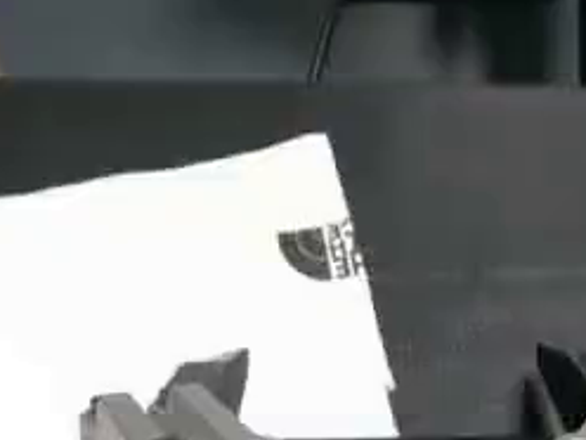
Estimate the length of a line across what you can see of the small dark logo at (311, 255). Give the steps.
Real size ≈ 2.3 cm
Endpoints: (287, 260), (354, 247)
Apparent size = √((354 − 287)² + (260 − 247)²) = 68 px
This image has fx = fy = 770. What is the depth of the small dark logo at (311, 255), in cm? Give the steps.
Distance from the camera = focal length × real size ÷ apparent size = 770 × 2.3 ÷ 68 = 26.0 cm
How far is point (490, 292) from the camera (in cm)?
24.9
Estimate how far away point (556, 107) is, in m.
0.315
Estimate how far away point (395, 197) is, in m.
0.283
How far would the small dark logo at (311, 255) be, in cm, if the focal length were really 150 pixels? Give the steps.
Distance from the camera = focal length × real size ÷ apparent size = 150 × 2.3 ÷ 68 = 5.1 cm
